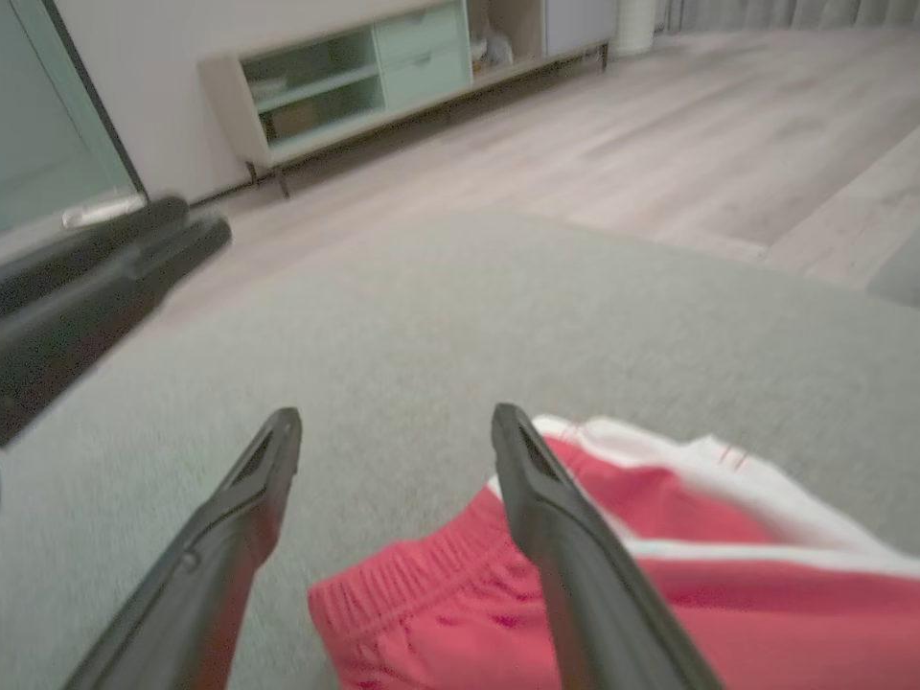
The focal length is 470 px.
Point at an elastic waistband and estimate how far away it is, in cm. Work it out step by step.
Position in the image: (386, 587)
Edge pixels: (395, 542), (430, 603)
Size in the image = sqrt((430 - 395)^2 + (603 - 542)^2) = 70 px
True size ≈ 2.1 cm
Depth = focal length * true size / size in the image = 470 * 2.1 / 70 = 14.1 cm
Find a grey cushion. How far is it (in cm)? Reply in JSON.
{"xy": [471, 310], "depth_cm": 30.2}
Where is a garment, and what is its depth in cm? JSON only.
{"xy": [450, 592], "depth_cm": 13.4}
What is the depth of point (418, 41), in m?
1.844
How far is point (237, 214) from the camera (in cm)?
187.6
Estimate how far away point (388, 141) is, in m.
2.228
